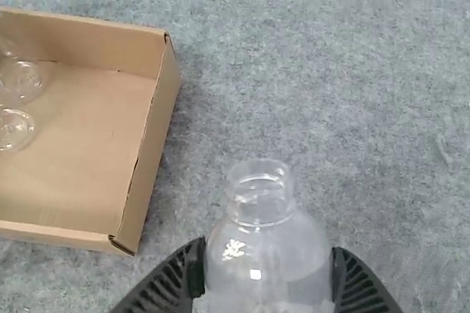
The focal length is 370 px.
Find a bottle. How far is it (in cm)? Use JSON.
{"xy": [268, 265], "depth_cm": 13.2}
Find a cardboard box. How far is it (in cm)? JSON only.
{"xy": [74, 189], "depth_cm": 27.9}
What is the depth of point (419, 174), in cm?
30.1
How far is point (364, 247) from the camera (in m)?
0.276
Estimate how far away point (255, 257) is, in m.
0.133
